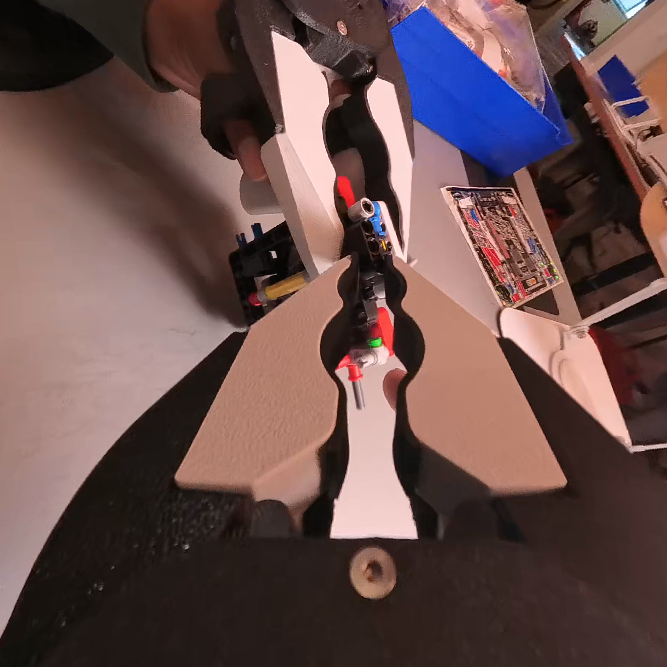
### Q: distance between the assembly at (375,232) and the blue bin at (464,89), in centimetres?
37.5 cm

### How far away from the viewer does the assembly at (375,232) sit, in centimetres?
15.1 cm

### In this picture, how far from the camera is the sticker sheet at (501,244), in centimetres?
47.4 cm

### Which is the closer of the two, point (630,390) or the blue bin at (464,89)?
the blue bin at (464,89)

